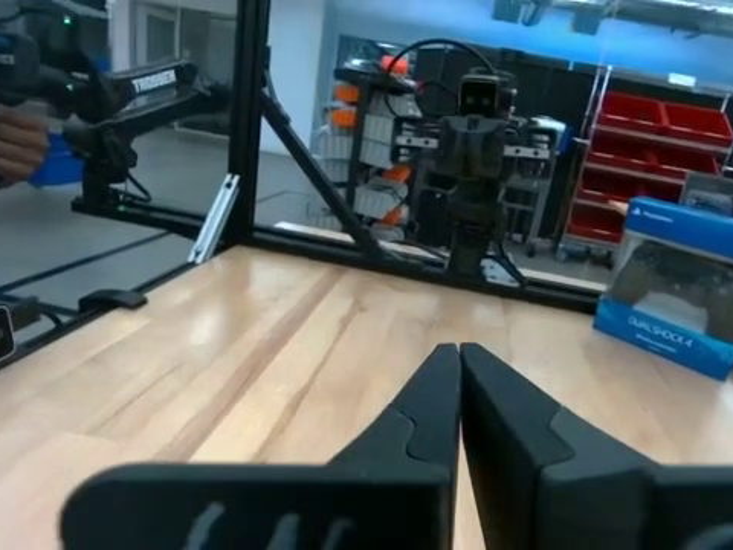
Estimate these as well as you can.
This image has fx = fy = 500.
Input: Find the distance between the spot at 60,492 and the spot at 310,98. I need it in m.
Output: 4.99 m
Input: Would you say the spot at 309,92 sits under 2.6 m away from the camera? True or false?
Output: False
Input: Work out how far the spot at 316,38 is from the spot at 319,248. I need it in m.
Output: 4.62 m
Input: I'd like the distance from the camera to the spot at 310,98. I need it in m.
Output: 4.92 m
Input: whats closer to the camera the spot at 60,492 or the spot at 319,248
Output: The spot at 60,492
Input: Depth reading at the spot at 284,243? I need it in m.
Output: 0.77 m
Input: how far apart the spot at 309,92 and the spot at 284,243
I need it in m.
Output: 4.51 m
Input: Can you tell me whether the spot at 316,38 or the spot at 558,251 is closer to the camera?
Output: The spot at 558,251
